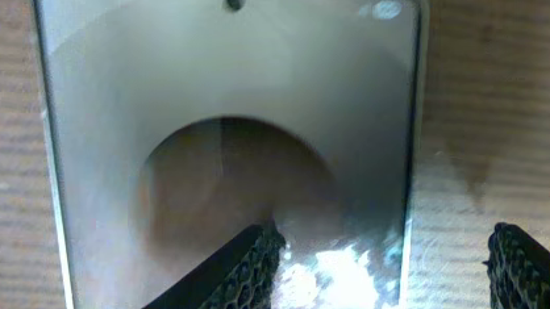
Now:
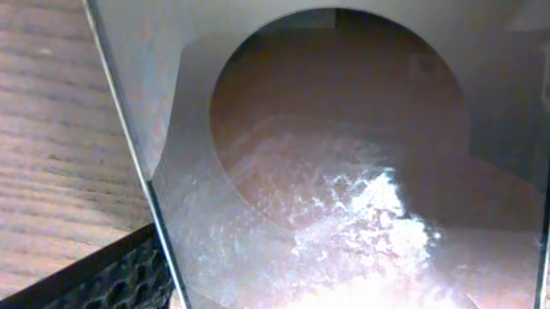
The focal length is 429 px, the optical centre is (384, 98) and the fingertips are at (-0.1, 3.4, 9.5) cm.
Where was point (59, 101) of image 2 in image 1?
[11, 227]
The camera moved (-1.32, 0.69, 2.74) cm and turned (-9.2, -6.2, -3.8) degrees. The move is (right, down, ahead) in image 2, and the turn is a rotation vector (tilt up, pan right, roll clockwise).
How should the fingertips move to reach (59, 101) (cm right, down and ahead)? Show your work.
In image 1: (11, 227)
Lens distortion: small
Without the rotation = (11, 227) rotated by (9.2, 6.2, 3.8) degrees = (90, 127)
Shift in x = 90 - 59 = 31 px
Pixels from centre = 90 - 384 = -294 px
Depth = (focal length * move right - pixels from centre * move ahead) / shift = (429 * (-1.32) - (-294) * 2.74) / 31 = (-566.28 - (-805.56)) / 31 = 239.28 / 31 = 7.7 cm
Right of the camera = (x - centre x) * depth / focal length = (59 - 384) * 7.7 / 429 = -5.8 cm
Down from the camera = (y - centre y) * depth / focal length = (101 - 98) * 7.7 / 429 = 0.1 cm
Offset = (right, down, depth) - fingertips = (-5.8, 0.1, 7.7) - (-0.1, 3.4, 9.5) = (-5.7, -3.3, -1.8) cm
Between the fingers? no
